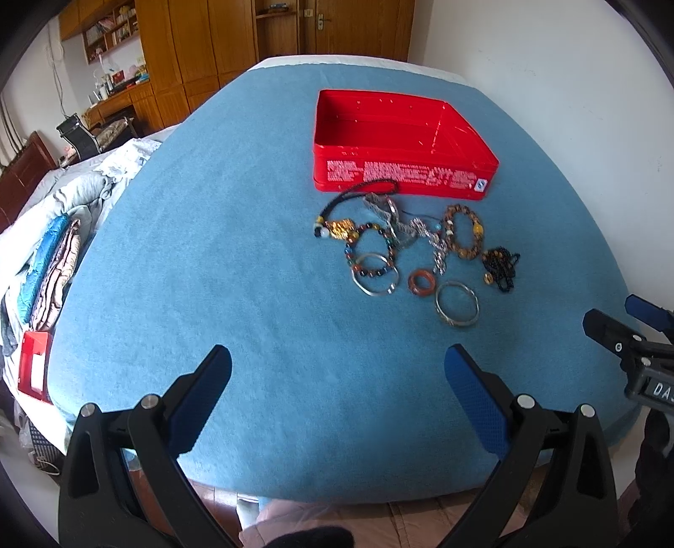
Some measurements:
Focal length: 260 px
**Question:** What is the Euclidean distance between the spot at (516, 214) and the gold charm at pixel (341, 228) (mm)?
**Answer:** 273

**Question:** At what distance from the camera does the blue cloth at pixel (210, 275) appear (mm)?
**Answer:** 244

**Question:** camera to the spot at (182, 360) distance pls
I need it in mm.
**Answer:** 197

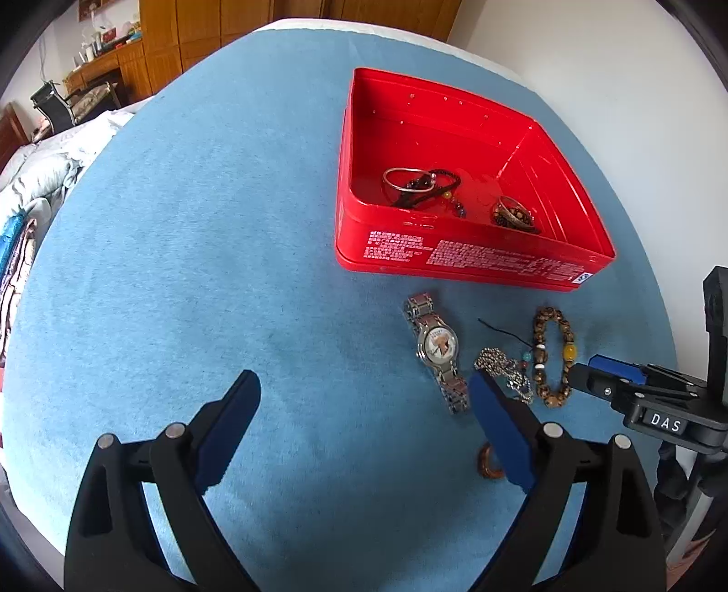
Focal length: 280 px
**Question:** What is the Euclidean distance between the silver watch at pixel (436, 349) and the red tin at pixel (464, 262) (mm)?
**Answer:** 64

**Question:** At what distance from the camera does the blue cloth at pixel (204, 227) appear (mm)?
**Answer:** 192

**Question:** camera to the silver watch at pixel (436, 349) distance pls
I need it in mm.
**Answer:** 175

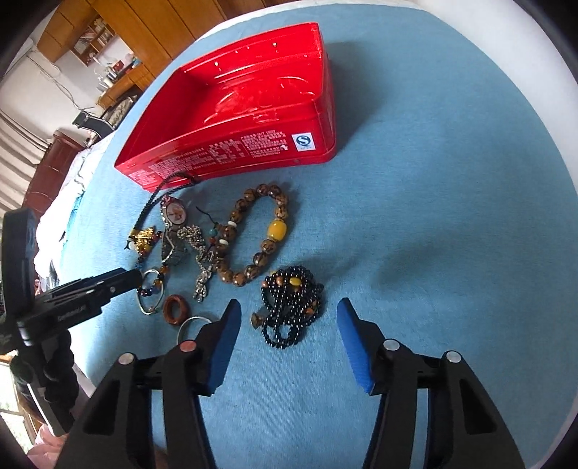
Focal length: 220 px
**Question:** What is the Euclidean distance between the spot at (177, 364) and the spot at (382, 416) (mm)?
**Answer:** 67

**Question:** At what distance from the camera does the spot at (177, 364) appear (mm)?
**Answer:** 62

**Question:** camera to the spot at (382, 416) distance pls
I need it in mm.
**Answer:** 44

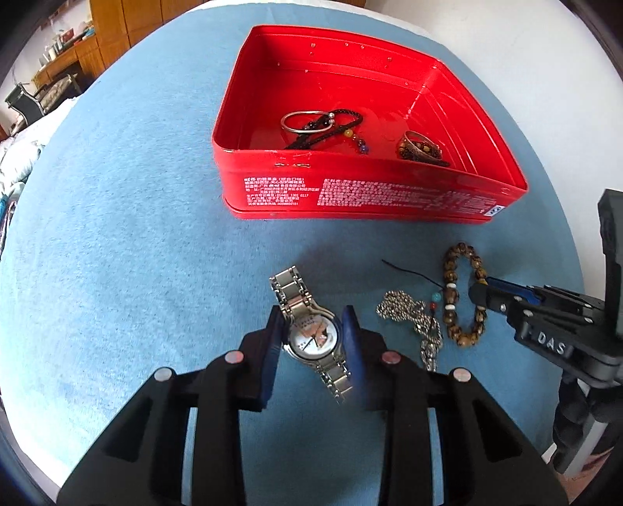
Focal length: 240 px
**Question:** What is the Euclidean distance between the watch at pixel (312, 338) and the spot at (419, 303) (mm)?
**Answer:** 88

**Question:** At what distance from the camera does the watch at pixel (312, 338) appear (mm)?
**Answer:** 110

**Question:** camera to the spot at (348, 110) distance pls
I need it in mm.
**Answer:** 215

